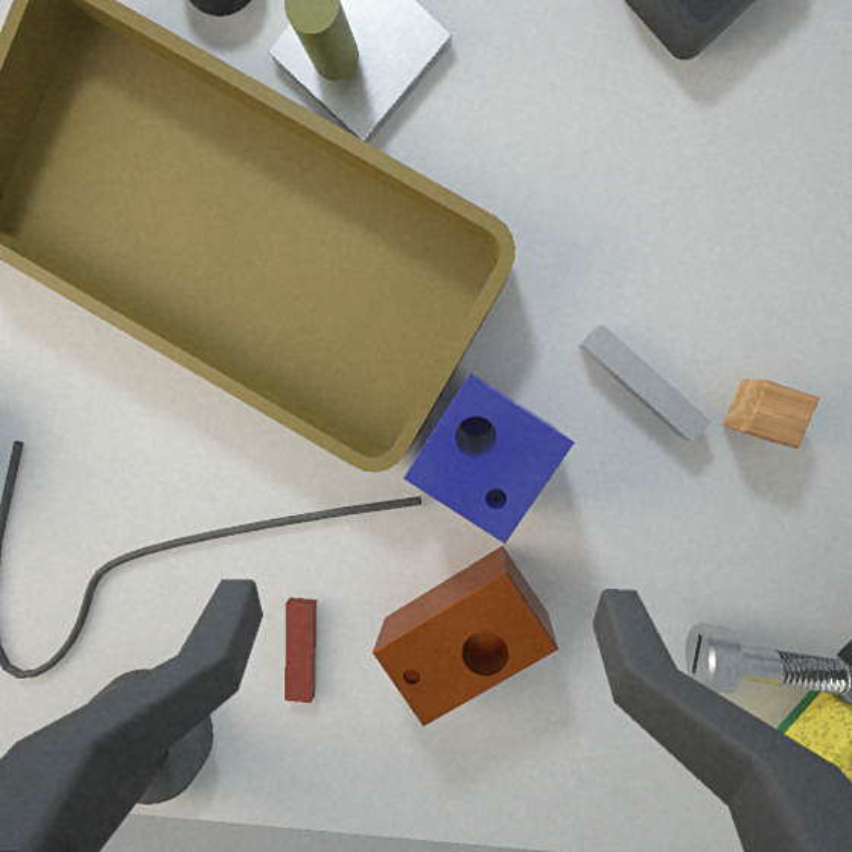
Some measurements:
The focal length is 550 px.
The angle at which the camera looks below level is 82 deg.
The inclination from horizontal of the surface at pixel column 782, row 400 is 0 deg.
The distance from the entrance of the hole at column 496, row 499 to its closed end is 1.5 centimeters.
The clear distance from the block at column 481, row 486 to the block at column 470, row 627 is 2.6 centimeters.
